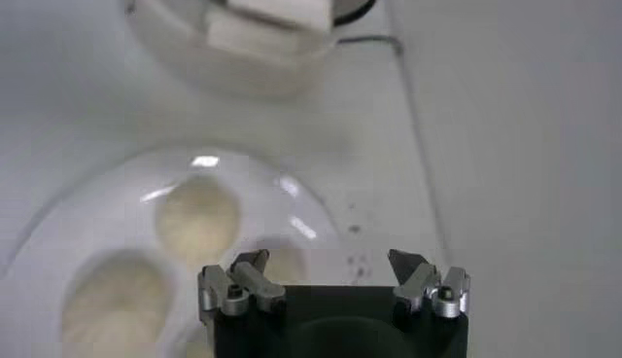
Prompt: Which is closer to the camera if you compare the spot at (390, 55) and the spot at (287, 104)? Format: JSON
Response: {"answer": "spot at (287, 104)"}

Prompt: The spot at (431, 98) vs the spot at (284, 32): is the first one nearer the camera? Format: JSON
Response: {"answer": false}

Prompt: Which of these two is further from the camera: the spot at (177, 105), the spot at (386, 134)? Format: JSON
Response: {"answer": "spot at (386, 134)"}

